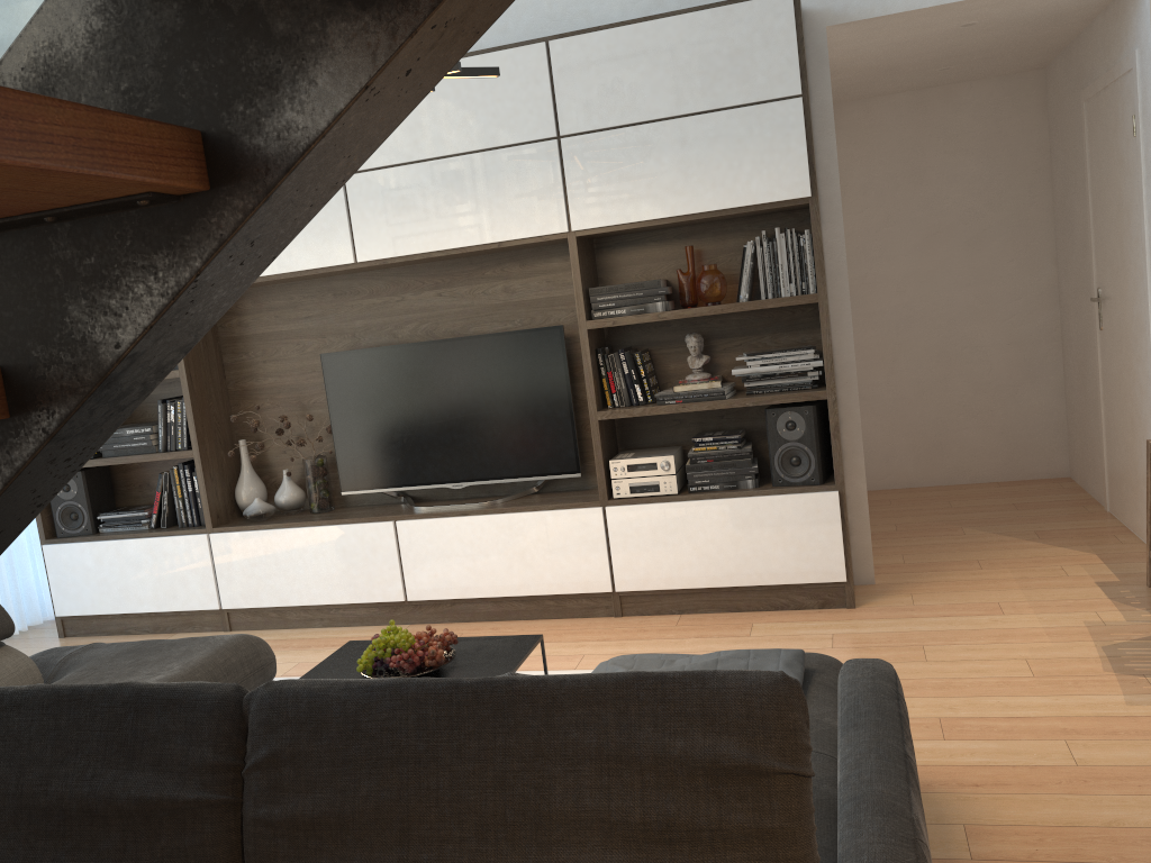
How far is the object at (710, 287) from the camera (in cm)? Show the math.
Opposite edges: (711, 264), (711, 305)
True size ≈ 17.5 cm
Size in pixels = 305 - 264 = 41 px
Focal length ≈ 1000 px
Distance = focal length · true size / size in pixels = 1000 · 17.5 / 41 = 426.8 cm
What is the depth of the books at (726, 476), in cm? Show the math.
Opposite edges: (686, 476), (758, 473)
True size ≈ 31.7 cm
Size in pixels = √((758 - 686)² + (476 - 473)²) = 72 px
Distance = focal length · true size / size in pixels = 1000 · 31.7 / 72 = 440.3 cm
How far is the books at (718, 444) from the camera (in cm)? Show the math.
Opposite edges: (693, 448), (744, 442)
True size ≈ 22.6 cm
Size in pixels = √((744 - 693)² + (448 - 442)²) = 51 px
Distance = focal length · true size / size in pixels = 1000 · 22.6 / 51 = 443.1 cm
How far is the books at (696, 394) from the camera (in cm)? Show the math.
Opposite edges: (656, 400), (737, 388)
True size ≈ 35.2 cm
Size in pixels = √((737 - 656)² + (400 - 388)²) = 82 px
Distance = focal length · true size / size in pixels = 1000 · 35.2 / 82 = 429.3 cm
